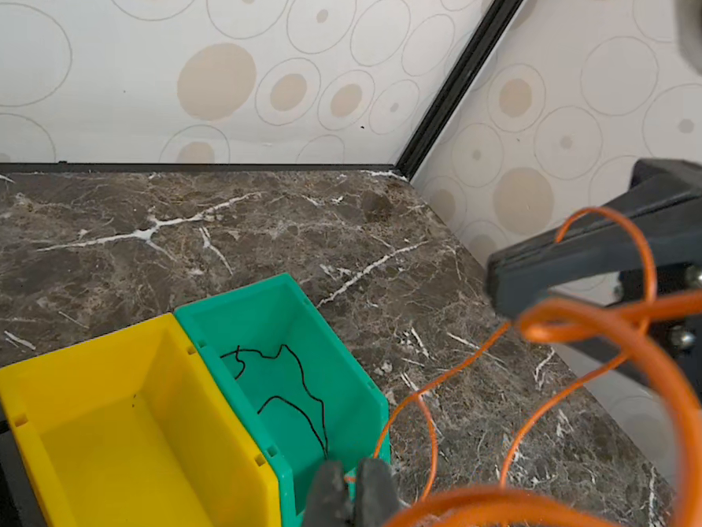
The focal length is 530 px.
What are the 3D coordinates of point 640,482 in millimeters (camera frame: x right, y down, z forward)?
(346, 238, 671)

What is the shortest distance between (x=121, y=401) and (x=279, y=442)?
132 millimetres

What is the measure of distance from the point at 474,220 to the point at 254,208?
42.2cm

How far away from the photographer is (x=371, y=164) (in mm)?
932

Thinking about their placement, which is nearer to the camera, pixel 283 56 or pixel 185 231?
pixel 185 231

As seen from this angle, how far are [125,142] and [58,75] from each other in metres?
0.115

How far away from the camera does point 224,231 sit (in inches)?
24.21

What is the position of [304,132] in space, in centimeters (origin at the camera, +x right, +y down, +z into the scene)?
(-7.1, -19.0, 79.3)

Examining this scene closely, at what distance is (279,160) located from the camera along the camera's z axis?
804 mm

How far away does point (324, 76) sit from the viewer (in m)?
0.737

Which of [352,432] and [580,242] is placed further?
[352,432]

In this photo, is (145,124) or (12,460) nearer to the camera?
(12,460)

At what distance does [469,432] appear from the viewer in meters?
0.592

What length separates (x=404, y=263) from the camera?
742mm

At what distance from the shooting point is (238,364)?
19.26 inches

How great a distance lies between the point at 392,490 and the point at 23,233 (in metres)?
0.505

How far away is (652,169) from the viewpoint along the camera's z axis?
0.212m

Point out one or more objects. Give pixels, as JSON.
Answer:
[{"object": "orange cable", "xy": [693, 452]}]
